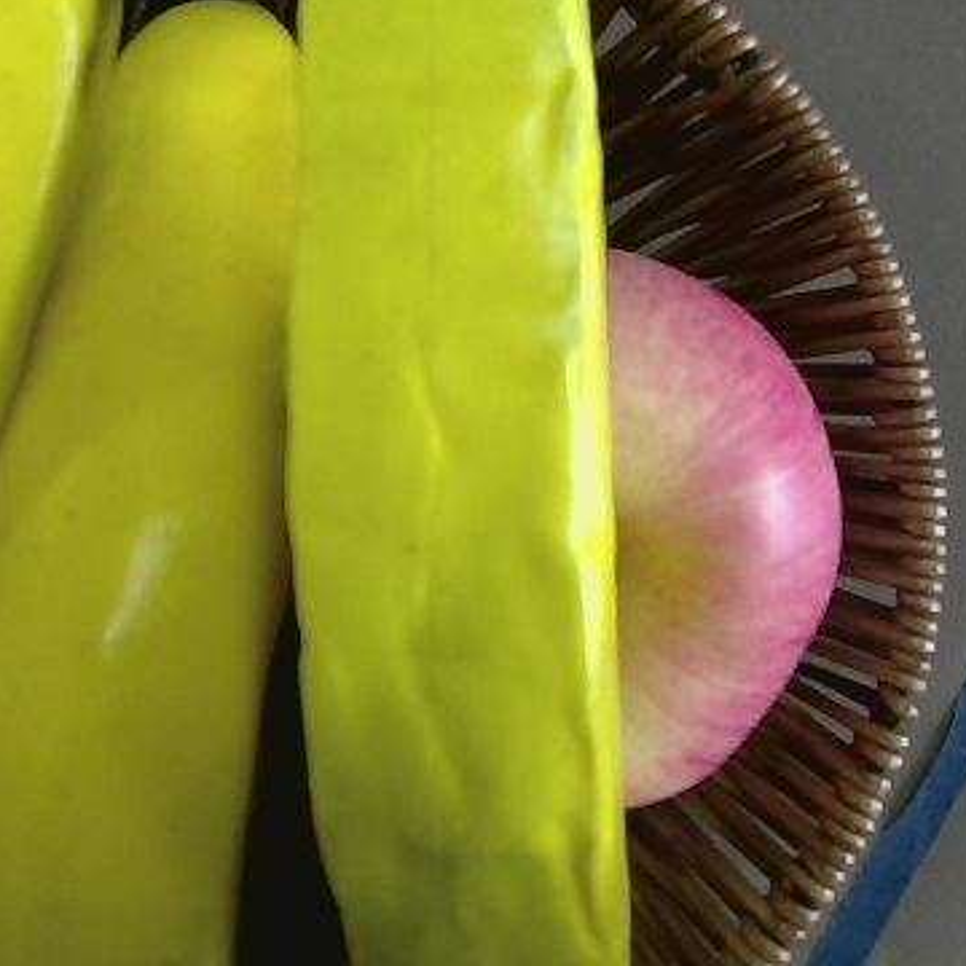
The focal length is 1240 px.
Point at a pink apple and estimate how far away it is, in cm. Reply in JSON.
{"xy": [723, 457], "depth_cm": 15.8}
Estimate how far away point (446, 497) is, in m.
0.126
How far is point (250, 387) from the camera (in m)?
0.155
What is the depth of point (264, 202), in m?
0.164
